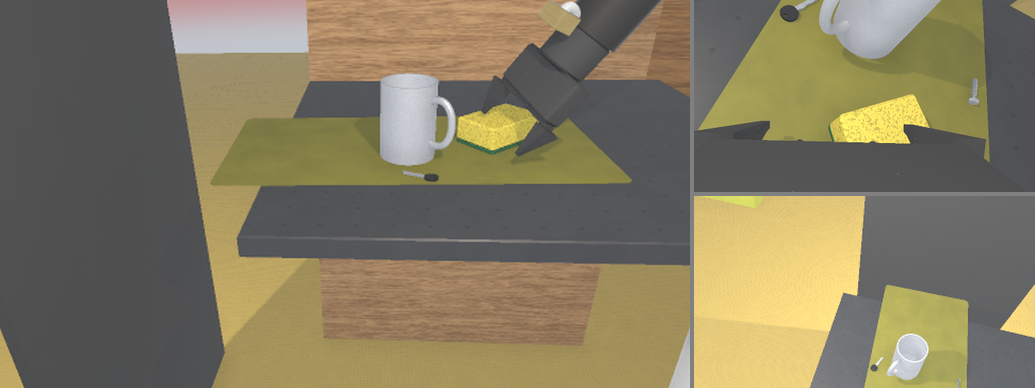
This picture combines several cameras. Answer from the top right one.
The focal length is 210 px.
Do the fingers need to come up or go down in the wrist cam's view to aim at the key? up
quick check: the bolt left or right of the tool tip right
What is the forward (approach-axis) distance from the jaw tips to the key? approx. 8.3 cm
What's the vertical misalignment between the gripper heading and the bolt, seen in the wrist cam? up 0.5 cm
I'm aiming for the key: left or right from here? left
